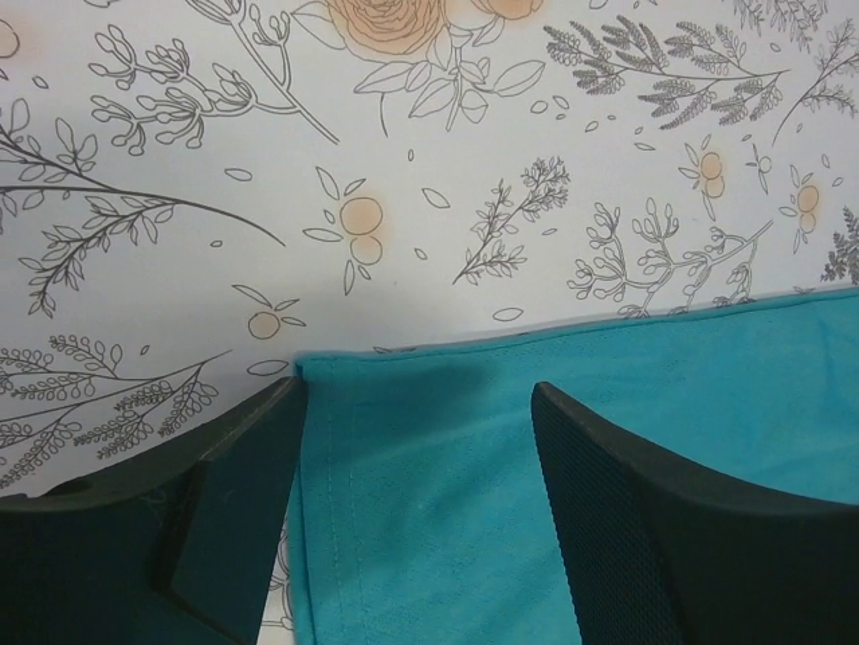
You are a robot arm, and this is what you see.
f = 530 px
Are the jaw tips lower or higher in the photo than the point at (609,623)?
Higher.
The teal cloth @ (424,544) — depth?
17.7 cm.
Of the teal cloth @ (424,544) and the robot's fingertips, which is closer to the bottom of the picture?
The teal cloth @ (424,544).
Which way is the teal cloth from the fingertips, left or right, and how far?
0.3 cm to the right.
